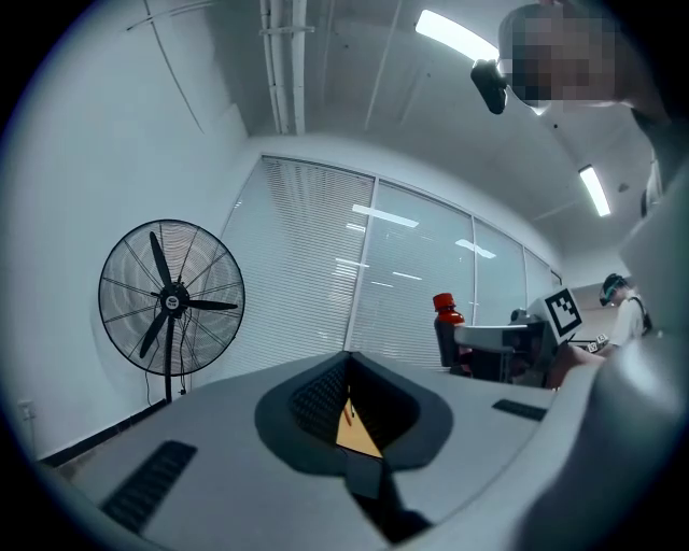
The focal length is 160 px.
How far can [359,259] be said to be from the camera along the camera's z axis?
1142 mm

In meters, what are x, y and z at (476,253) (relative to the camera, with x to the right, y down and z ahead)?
(1.250, -0.208, 1.314)

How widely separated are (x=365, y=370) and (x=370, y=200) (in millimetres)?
1354

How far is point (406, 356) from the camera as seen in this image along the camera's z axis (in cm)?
104.8

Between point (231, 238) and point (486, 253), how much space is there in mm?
2272

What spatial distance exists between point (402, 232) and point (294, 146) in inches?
50.32

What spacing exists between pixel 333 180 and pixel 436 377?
4.795 ft

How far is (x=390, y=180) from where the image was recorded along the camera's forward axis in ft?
4.276

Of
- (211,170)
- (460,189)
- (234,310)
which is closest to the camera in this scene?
(234,310)

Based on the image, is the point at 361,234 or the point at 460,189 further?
the point at 460,189

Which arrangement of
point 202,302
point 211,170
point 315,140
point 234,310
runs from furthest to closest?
point 315,140 → point 211,170 → point 234,310 → point 202,302

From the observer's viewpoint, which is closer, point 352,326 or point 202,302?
point 202,302

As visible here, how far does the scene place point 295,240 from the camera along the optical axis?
43.57 inches

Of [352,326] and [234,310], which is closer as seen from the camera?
[234,310]

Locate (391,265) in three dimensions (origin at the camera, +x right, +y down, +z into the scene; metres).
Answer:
(0.330, -0.072, 1.165)

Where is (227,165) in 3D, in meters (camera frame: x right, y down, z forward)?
(-1.040, -0.966, 1.075)

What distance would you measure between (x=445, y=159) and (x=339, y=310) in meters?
2.065

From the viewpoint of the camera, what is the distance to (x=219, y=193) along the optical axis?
1063 mm

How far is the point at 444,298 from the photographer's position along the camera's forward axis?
21.4 centimetres

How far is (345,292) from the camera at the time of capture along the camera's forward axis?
1.085 meters

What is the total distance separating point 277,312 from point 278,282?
0.200 m

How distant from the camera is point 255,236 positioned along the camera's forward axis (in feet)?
3.514

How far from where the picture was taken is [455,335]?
175 millimetres
